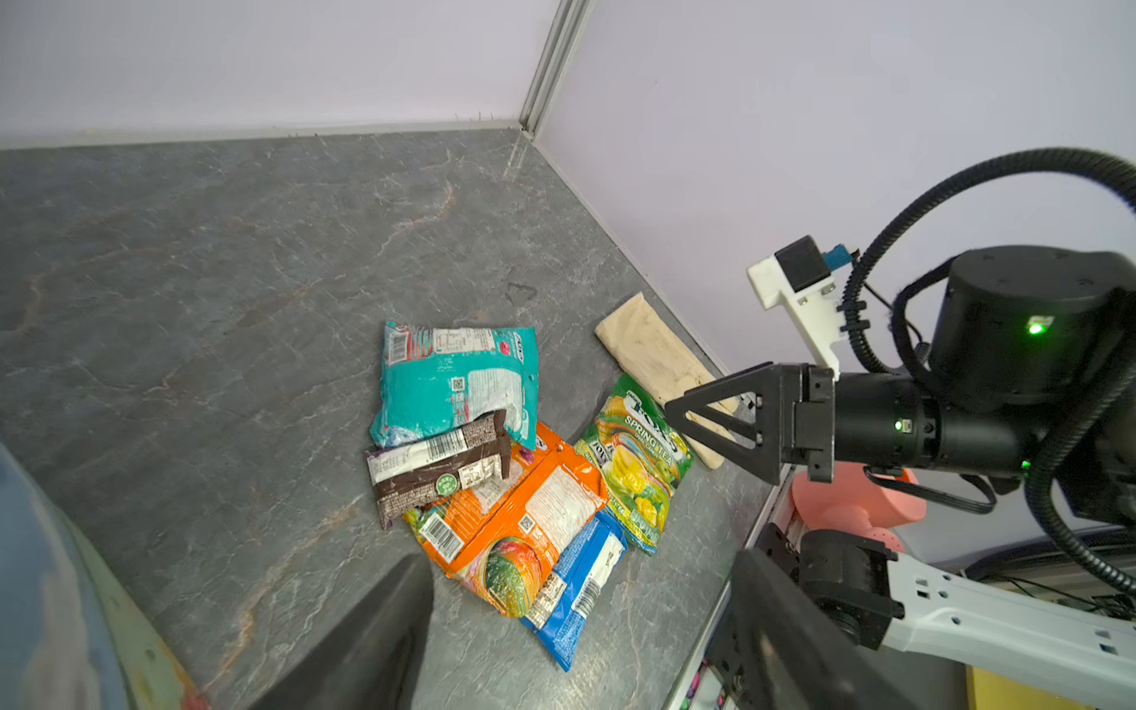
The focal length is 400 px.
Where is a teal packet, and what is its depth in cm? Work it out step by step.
Pixel: (455, 373)
Opposite edges: (380, 384), (537, 391)
Size in pixels = sqrt((537 - 380)^2 + (391 - 384)^2) = 157 px
Real size ≈ 14.9 cm
Distance from the camera = focal length * real size / size in pixels = 400 * 14.9 / 157 = 38.0 cm
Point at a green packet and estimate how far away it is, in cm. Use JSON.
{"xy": [641, 454], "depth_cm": 44.5}
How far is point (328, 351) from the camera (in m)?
0.380
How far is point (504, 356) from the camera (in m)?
0.404
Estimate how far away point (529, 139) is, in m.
0.750
